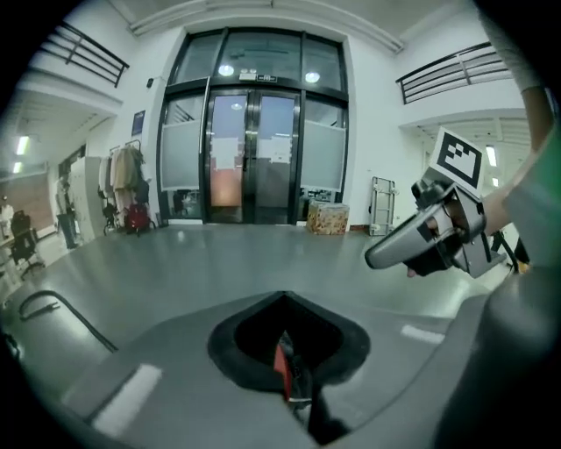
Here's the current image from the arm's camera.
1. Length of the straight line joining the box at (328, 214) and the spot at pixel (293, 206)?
about 0.62 m
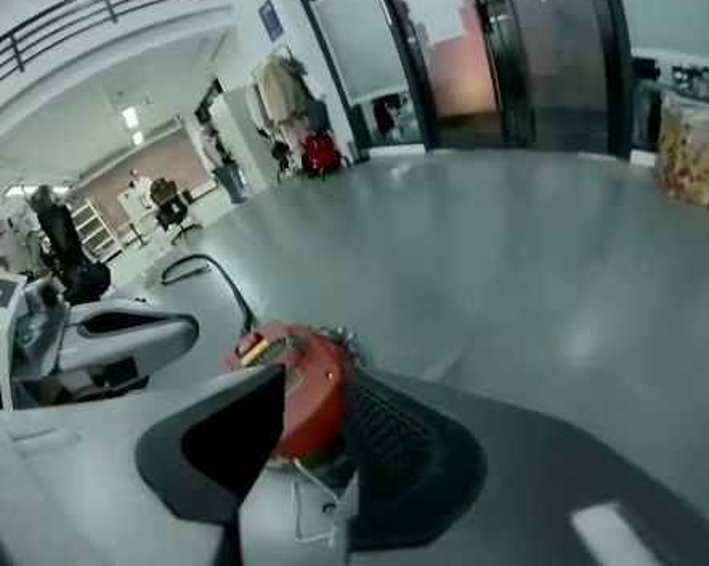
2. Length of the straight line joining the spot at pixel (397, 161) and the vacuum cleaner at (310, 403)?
about 2.33 m
